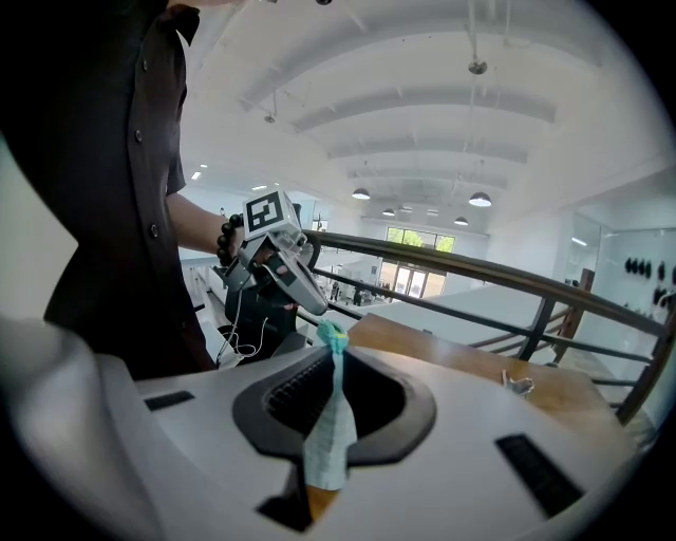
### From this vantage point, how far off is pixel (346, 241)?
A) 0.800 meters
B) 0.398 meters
A

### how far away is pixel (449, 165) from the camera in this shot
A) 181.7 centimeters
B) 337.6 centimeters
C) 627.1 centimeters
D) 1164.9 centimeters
B

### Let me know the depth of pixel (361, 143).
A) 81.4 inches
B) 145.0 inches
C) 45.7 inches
B

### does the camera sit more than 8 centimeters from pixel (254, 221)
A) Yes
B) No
A

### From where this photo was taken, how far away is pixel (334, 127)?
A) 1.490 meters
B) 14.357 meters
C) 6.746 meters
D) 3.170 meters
D

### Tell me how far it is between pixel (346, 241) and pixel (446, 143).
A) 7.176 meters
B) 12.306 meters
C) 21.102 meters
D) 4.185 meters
D

